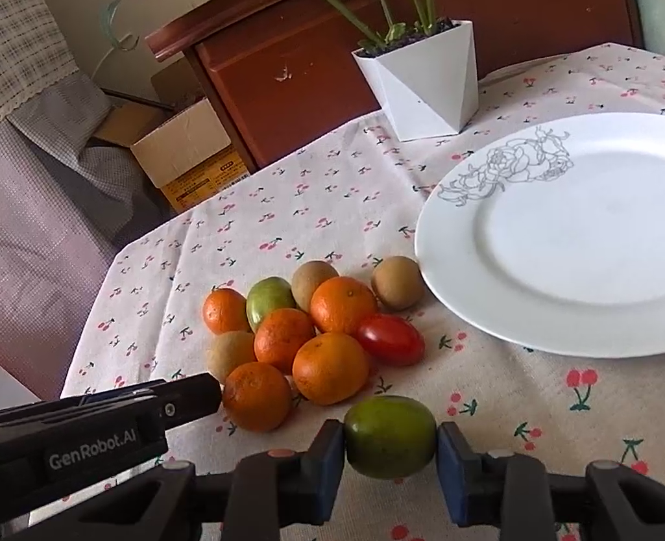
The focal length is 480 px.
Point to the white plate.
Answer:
[608, 324]

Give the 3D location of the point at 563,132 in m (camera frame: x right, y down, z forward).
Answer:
(0.147, -0.093, 0.280)

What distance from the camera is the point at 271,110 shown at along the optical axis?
0.44 m

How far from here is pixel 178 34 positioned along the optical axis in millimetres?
380

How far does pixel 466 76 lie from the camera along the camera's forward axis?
1.171 feet

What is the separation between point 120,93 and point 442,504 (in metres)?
0.87

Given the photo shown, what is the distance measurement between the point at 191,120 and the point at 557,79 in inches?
16.34

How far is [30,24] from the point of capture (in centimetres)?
48.5

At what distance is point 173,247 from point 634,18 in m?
0.53

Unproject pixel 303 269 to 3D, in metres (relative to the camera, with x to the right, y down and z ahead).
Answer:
(-0.015, -0.001, 0.257)

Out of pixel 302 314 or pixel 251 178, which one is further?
pixel 251 178

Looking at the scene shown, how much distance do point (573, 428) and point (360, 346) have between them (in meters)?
0.10

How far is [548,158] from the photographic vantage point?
27.5cm

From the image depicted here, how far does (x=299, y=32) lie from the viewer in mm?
402

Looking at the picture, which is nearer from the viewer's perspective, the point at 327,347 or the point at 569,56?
the point at 327,347

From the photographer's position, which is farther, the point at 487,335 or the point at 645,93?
the point at 645,93

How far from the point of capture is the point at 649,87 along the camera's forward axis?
1.018 feet

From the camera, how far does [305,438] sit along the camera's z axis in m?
0.20

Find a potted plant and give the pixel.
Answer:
(427, 71)

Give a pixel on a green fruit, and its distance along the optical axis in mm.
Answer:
[389, 436], 130 mm
